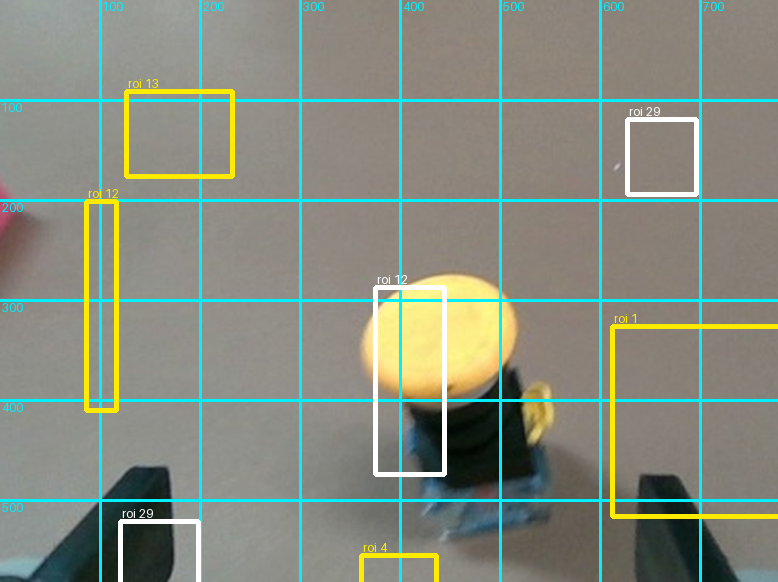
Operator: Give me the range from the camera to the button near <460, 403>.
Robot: around 0.192 m
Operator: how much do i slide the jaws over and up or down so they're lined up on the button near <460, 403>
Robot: 0.011 m to the right; 0.015 m up
